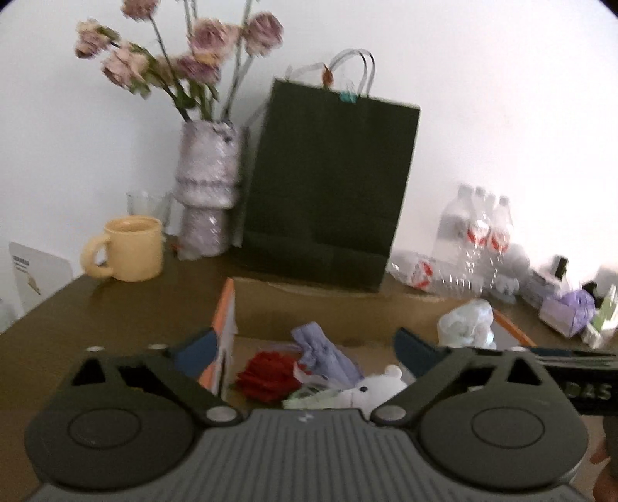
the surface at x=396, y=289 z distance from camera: 52.3 cm.
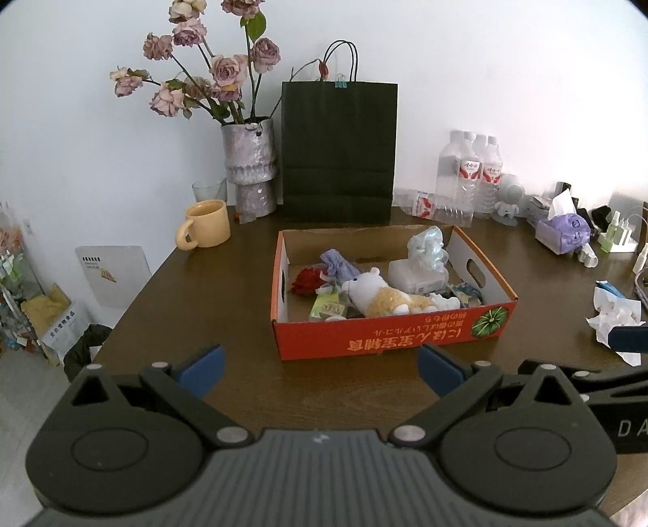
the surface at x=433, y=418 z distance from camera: 6.4 cm.
